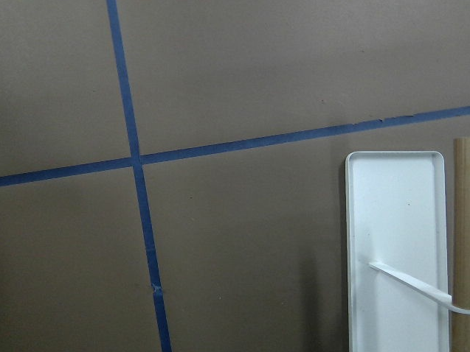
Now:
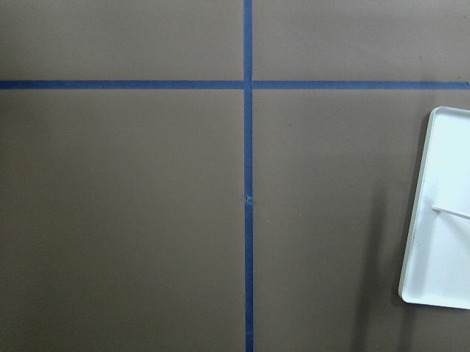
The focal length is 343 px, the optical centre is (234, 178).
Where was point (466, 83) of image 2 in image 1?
[380, 121]
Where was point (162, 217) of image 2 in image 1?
[58, 326]
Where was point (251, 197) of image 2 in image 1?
[159, 286]
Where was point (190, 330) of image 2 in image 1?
out of view
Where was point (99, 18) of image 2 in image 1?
out of view
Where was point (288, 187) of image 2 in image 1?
[200, 268]
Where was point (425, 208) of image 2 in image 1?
[361, 267]
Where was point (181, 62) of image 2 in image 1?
[58, 147]
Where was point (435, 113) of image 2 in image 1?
[350, 160]
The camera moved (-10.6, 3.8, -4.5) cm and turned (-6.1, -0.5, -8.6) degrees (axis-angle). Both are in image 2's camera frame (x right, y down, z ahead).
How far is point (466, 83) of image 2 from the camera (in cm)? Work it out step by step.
In image 1: (380, 121)
Lens distortion: small
Corrected for the turn = (380, 121) rotated by (6.1, 0.5, 8.6) degrees = (396, 106)
Disparity in x = 396 - 466 = -70 px
Pixels from centre = 396 - 234 = 162 px
Depth = (focal length * move right - pixels from centre * move ahead) / disparity = (343 * (-10.6) - 162 * (-4.5)) / (-70) = (-3635.8 - (-729)) / (-70) = -2906.8 / (-70) = 41.5 cm
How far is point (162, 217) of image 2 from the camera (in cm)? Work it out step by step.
In image 1: (58, 326)
Lens distortion: small
Corrected for the turn = (58, 326) rotated by (6.1, 0.5, 8.6) degrees = (51, 258)
Disparity in x = 51 - 162 = -111 px
Pixels from centre = 51 - 234 = -183 px
Depth = (focal length * move right - pixels from centre * move ahead) / disparity = (343 * (-10.6) - (-183) * (-4.5)) / (-111) = (-3635.8 - 823.5) / (-111) = -4459.3 / (-111) = 40.2 cm
